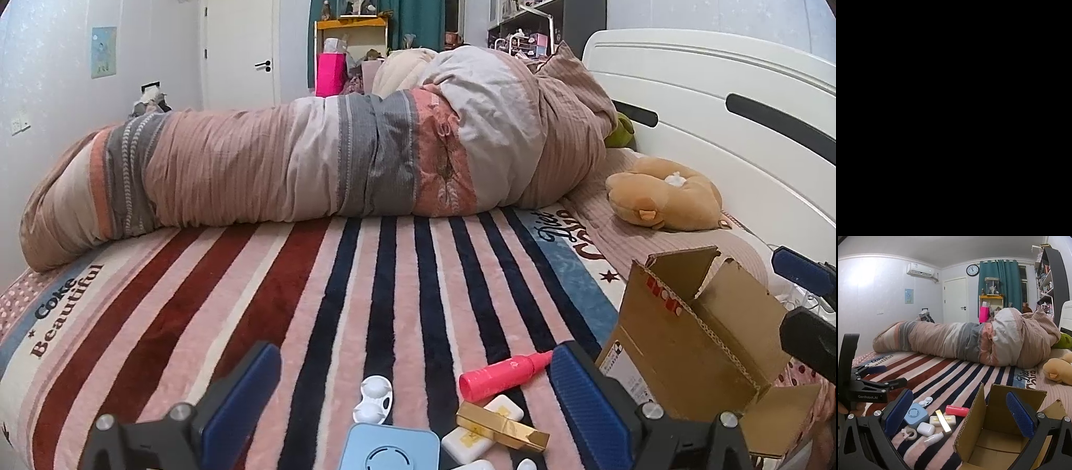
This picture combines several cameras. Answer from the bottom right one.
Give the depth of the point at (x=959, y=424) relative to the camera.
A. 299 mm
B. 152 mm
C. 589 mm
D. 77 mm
A
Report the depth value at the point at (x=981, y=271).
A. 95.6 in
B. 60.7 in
A
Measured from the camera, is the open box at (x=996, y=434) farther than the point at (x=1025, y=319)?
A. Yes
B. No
B
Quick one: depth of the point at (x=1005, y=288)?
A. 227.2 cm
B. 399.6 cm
A
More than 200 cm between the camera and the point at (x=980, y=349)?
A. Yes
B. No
B
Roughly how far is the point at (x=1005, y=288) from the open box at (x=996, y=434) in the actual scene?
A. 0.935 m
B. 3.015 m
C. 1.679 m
B
